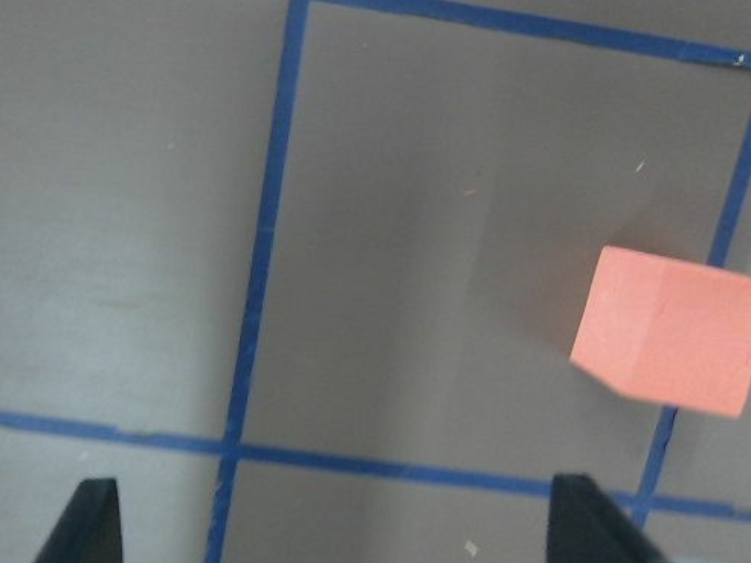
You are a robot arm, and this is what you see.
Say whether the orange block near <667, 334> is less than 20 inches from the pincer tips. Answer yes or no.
yes
